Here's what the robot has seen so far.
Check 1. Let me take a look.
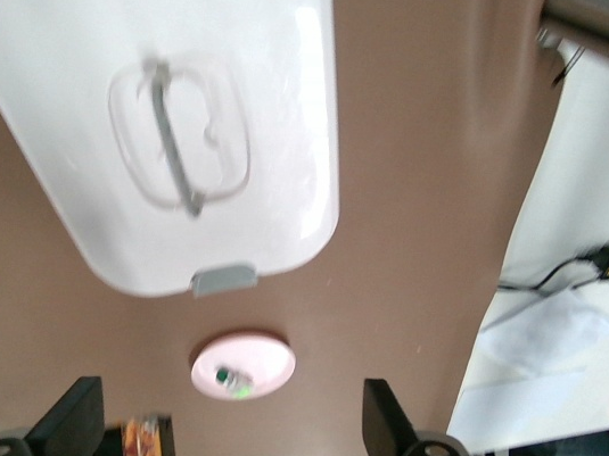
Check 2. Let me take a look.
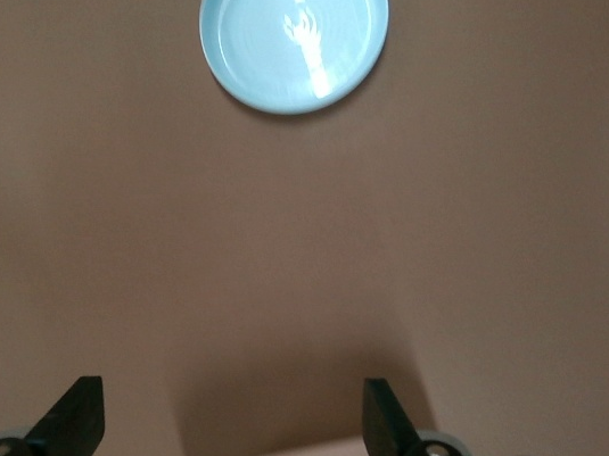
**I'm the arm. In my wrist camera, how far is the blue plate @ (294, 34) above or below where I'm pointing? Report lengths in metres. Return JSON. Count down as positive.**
{"down_m": -0.239}

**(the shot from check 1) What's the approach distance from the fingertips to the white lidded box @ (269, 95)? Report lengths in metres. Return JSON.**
{"result_m": 0.176}

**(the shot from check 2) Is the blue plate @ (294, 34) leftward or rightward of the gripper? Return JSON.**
{"result": "right"}

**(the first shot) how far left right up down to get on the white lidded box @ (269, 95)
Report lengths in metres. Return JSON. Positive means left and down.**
{"left_m": -0.016, "down_m": -0.151}

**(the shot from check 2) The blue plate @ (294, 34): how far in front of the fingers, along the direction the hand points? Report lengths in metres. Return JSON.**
{"result_m": 0.300}

